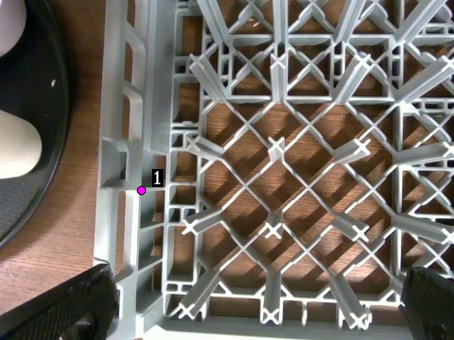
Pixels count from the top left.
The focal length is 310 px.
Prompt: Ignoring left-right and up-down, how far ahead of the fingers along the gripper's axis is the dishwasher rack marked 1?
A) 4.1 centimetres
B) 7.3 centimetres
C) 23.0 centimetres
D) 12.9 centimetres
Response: D

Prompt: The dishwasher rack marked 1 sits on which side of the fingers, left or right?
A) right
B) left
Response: B

